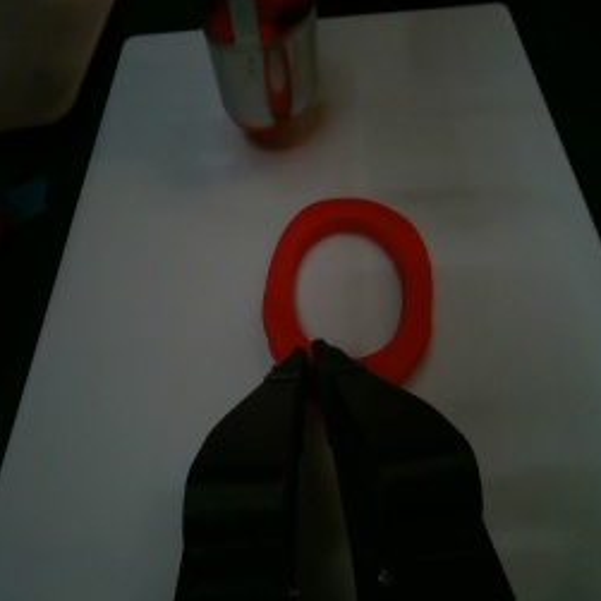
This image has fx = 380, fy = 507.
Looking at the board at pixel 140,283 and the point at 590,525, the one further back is the board at pixel 140,283.
